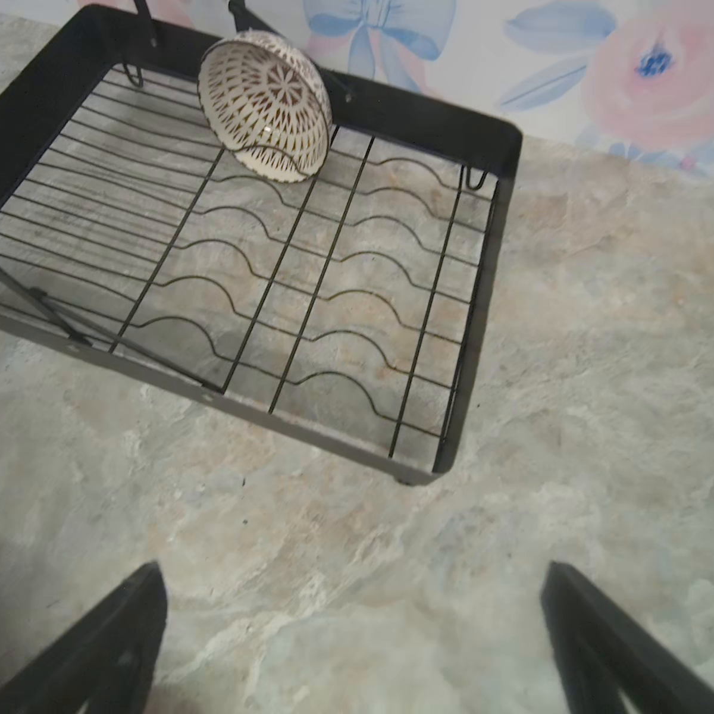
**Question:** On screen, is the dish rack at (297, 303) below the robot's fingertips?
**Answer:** No.

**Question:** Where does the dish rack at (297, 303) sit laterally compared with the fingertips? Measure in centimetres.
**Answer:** Something like 5 cm left.

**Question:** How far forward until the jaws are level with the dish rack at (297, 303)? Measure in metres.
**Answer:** Approximately 0.26 m.

